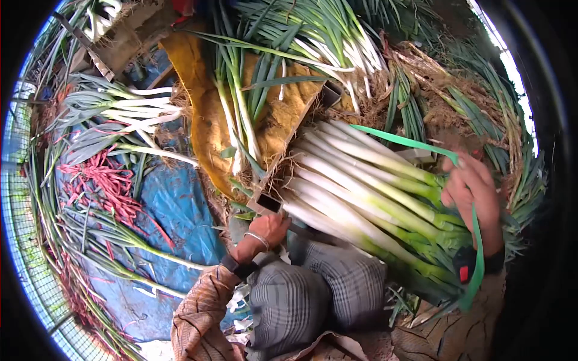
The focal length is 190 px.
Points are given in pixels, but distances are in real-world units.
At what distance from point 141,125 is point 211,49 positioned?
0.430 meters

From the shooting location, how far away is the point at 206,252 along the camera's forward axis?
0.579 metres

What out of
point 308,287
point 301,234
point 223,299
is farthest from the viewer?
point 301,234

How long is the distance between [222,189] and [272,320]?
1.562 ft

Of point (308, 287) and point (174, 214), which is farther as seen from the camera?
point (174, 214)

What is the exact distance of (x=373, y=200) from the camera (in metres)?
0.314

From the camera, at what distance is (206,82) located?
0.609 m

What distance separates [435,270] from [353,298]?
0.886 ft

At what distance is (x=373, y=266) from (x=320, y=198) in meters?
0.159

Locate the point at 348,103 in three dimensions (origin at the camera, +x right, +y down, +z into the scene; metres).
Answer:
(0.264, -0.306, 0.704)

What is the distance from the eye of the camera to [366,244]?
1.129ft

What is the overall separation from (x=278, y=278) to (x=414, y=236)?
29.1 cm

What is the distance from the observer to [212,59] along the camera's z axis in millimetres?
610

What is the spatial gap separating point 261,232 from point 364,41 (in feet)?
2.608

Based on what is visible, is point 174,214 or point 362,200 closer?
point 362,200

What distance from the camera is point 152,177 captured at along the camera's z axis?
1.795 ft

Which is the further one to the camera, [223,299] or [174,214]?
[174,214]

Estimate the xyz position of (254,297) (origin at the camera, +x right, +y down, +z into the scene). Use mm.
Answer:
(-45, 179, 228)

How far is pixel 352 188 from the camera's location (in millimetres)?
320

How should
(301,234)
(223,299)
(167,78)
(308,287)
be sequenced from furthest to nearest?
(167,78) > (301,234) > (223,299) > (308,287)

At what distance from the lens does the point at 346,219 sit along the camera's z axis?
13.23 inches

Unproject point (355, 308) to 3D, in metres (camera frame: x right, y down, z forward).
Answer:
(0.097, 0.183, 0.193)

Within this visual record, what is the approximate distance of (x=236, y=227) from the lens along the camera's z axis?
0.579 m
